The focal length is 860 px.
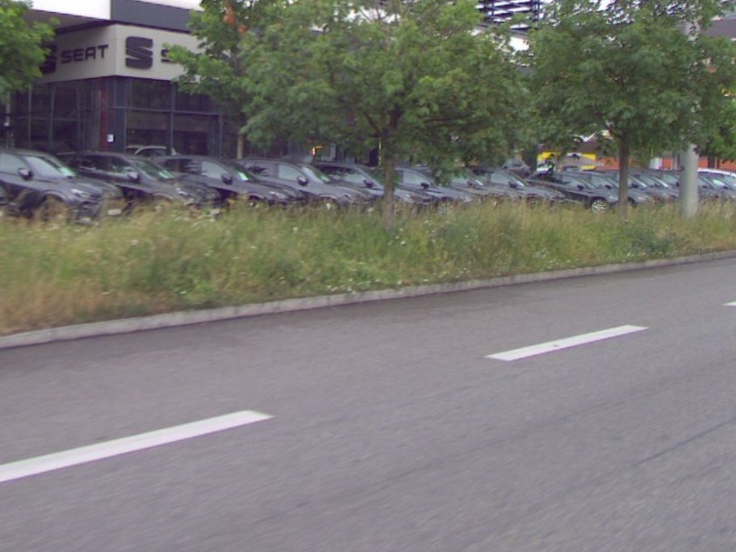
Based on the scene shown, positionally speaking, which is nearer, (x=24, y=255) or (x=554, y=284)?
(x=24, y=255)

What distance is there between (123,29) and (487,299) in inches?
884

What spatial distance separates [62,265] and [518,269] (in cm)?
848

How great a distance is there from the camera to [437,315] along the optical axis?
10730mm

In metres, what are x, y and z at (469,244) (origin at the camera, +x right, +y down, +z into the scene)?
(1.59, -0.50, 14.64)

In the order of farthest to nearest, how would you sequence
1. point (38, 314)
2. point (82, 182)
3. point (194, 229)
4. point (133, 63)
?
point (133, 63) > point (82, 182) > point (194, 229) > point (38, 314)

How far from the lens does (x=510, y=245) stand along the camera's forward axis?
16.2 metres

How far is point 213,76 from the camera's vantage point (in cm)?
2445

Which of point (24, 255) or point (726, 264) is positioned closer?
point (24, 255)

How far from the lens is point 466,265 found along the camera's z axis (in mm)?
14107

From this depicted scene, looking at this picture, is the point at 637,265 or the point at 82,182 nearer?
the point at 82,182

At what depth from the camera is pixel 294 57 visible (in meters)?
13.7

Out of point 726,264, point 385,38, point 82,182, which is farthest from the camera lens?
point 726,264

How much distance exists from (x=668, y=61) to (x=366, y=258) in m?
9.85

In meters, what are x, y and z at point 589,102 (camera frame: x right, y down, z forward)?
(5.36, -4.19, 22.72)

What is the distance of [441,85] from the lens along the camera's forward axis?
13.4 m

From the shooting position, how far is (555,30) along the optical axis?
20.5 m

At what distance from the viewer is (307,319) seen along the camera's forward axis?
399 inches

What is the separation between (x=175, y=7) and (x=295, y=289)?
79.3ft

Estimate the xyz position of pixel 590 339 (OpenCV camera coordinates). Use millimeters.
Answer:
(2142, 575, 9358)

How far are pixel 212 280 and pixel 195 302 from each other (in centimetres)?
45

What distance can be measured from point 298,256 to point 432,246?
11.3 ft

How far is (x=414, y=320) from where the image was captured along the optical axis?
10191mm
